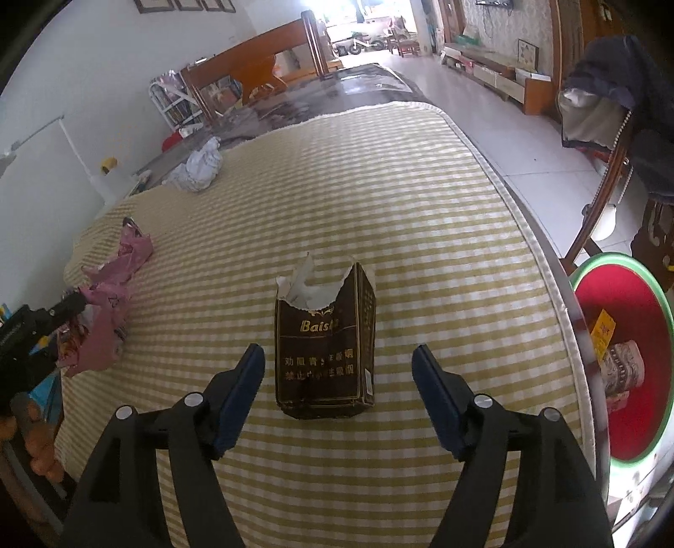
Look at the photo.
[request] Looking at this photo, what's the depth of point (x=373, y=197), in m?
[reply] 0.199 meters or so.
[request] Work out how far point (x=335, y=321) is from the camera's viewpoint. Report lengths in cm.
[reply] Roughly 12.3 centimeters.
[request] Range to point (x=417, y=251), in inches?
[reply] Estimated at 6.4 inches.
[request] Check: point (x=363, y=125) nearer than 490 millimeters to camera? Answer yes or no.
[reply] Yes
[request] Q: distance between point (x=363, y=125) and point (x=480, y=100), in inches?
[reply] I get 97.2 inches.
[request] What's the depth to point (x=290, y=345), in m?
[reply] It's 0.123 meters away.
